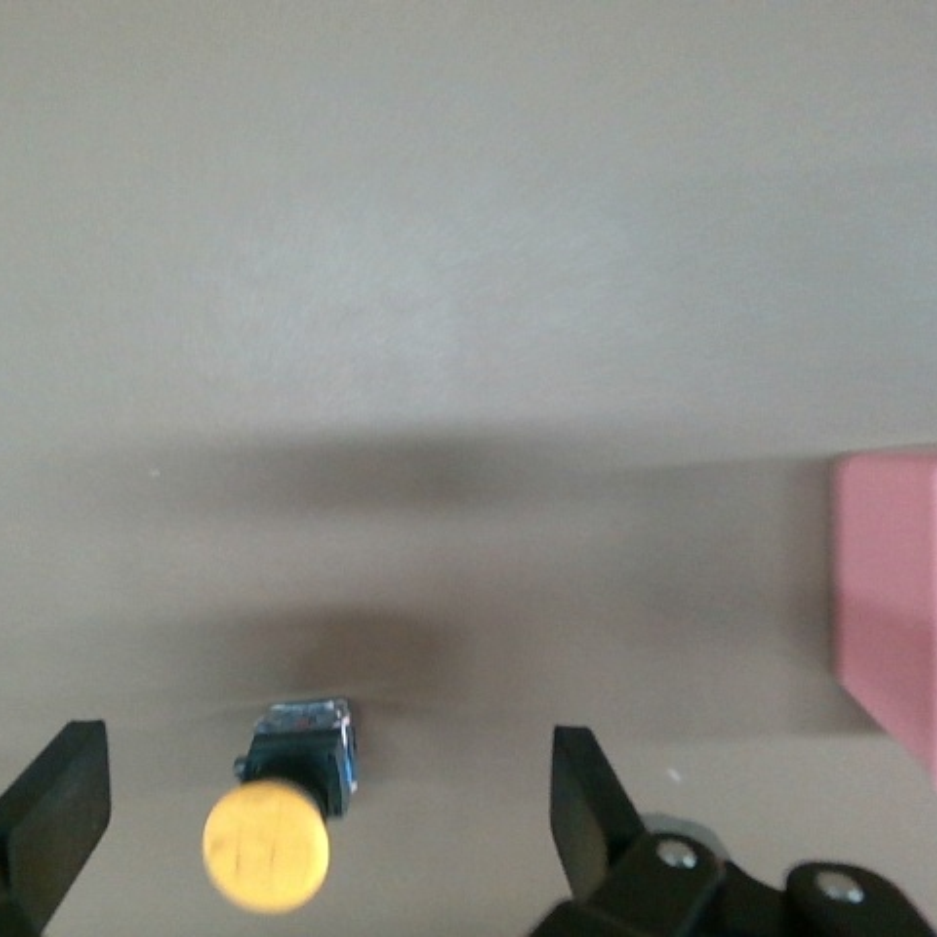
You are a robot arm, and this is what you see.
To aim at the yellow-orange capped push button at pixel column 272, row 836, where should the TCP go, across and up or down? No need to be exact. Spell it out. two centimetres to the left / five centimetres down
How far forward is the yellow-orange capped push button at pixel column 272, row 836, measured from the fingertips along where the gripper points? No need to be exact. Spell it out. five centimetres
